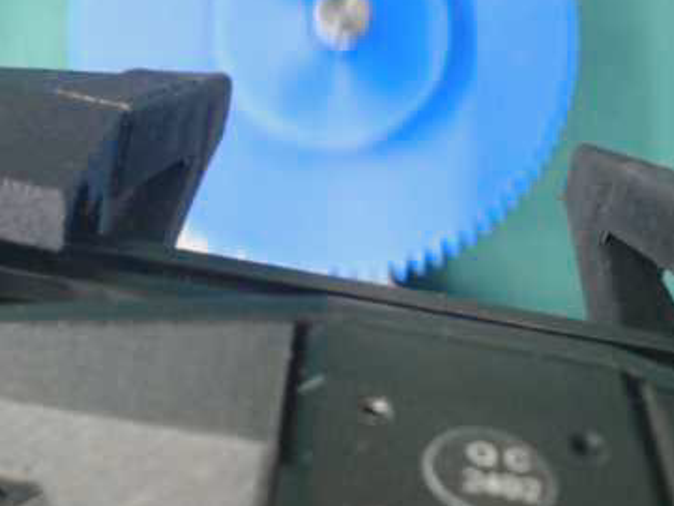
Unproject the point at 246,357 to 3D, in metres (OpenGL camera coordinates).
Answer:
(-0.007, -0.008, -0.096)

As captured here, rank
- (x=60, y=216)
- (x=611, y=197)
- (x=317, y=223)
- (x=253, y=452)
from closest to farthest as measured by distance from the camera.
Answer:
(x=253, y=452) < (x=60, y=216) < (x=611, y=197) < (x=317, y=223)

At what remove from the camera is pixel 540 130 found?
0.979 ft

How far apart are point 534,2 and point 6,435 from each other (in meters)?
0.23

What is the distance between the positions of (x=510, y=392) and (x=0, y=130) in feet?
0.20

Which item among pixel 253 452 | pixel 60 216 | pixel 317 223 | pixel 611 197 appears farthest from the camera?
pixel 317 223

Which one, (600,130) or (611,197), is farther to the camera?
(600,130)

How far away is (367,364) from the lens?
9.4cm

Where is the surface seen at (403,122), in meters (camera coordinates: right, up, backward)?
(0.016, 0.032, -0.300)

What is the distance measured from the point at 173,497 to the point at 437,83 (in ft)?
0.73

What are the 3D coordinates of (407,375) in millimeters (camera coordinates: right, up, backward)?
(5, -9, -93)

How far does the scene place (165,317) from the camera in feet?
0.33

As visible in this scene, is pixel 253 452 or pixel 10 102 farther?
pixel 10 102

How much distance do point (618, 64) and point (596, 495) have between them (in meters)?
0.25

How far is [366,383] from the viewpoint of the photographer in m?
0.09

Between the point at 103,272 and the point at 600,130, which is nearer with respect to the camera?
the point at 103,272

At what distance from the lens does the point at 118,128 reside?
13.2 centimetres

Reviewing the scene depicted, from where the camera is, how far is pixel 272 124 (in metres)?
0.30

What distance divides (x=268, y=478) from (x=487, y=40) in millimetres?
227

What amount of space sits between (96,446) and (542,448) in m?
0.03

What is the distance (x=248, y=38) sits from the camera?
301 mm

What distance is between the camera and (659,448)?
9.2 cm

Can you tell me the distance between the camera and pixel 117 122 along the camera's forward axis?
0.13 metres
